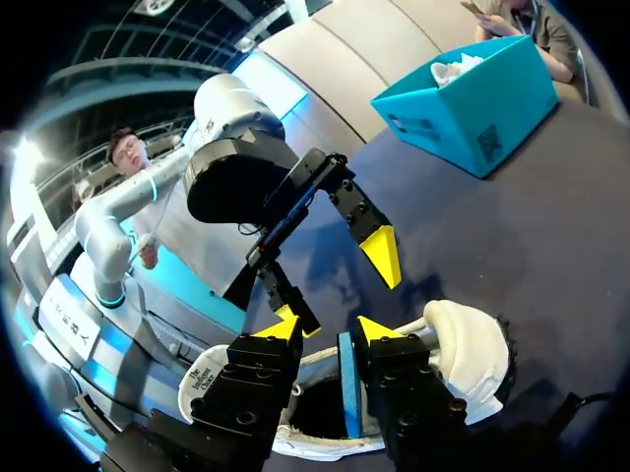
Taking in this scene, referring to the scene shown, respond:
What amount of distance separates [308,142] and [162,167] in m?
1.462

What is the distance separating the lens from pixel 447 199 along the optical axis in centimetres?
26.5

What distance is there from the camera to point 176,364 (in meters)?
0.518

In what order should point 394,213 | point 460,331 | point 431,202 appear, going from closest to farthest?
point 460,331 → point 431,202 → point 394,213

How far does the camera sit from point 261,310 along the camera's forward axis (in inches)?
19.71

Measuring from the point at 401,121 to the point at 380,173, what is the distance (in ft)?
0.477

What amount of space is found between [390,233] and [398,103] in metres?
0.312

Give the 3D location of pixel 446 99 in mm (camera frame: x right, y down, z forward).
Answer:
(135, -163, 168)

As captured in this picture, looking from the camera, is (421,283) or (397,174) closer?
(421,283)

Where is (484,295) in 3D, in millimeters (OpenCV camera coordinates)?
(149, 52, 153)

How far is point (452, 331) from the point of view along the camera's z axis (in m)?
0.064

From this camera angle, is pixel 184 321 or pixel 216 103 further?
pixel 184 321

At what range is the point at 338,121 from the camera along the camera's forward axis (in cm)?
161.6

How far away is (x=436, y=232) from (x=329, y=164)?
0.609ft

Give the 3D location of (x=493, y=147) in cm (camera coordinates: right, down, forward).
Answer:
(22.6, -12.9, 19.5)

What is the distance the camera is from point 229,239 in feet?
2.959

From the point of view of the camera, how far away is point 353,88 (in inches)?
59.24

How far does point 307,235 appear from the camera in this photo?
58.8 centimetres

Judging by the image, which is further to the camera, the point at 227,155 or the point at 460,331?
the point at 227,155

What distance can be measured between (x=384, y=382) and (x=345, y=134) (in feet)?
6.310

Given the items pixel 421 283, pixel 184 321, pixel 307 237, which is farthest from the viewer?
pixel 184 321

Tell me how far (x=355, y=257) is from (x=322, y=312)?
4.27 inches

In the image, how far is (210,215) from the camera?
14.1 cm
